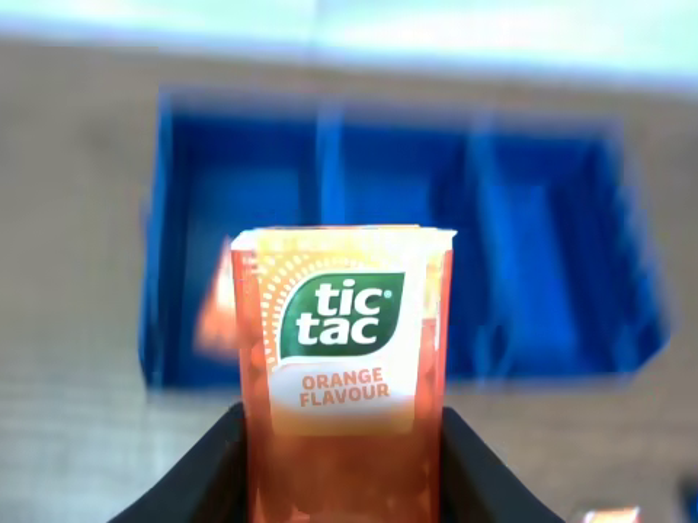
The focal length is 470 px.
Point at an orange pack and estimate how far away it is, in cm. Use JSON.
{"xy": [339, 285], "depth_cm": 7.4}
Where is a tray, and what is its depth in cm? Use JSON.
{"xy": [278, 160], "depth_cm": 32.6}
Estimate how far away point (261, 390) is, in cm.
7.6
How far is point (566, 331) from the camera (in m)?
0.34
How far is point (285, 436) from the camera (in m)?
0.08
